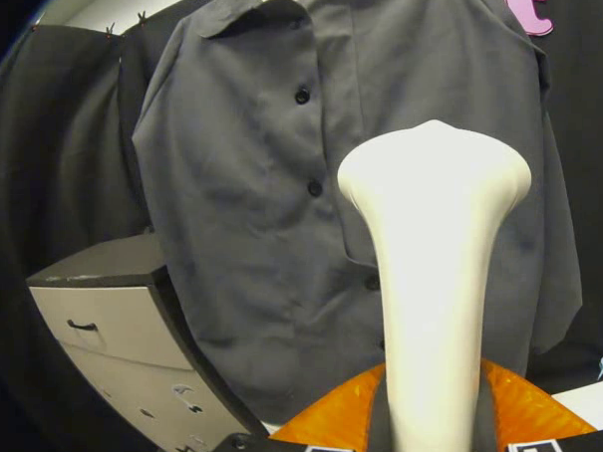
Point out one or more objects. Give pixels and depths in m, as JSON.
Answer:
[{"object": "garment steamer", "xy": [433, 277], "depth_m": 0.111}, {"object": "grey button-up shirt", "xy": [283, 158], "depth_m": 0.310}]

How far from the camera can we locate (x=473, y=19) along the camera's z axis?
0.224 metres

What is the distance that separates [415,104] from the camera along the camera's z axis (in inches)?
10.59

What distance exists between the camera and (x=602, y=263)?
2.311 ft

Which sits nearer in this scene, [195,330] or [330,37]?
[330,37]

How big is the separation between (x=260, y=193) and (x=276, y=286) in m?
0.108

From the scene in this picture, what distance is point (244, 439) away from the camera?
0.075 m

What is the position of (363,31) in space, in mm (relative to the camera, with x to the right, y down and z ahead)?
(41, -227, 276)

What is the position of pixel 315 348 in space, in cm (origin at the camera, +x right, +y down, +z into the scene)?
(0.6, 14.6, 32.4)

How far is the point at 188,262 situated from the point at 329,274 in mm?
167

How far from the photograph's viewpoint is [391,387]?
10.7 cm

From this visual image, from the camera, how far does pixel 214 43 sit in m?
0.331

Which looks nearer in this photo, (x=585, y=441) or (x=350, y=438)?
(x=585, y=441)

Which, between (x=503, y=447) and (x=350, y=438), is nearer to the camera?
(x=503, y=447)

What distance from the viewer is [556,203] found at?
0.791 ft

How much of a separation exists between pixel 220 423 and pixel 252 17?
0.647 metres

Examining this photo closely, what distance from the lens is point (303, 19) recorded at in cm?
27.5

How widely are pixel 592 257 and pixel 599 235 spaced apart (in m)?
0.090
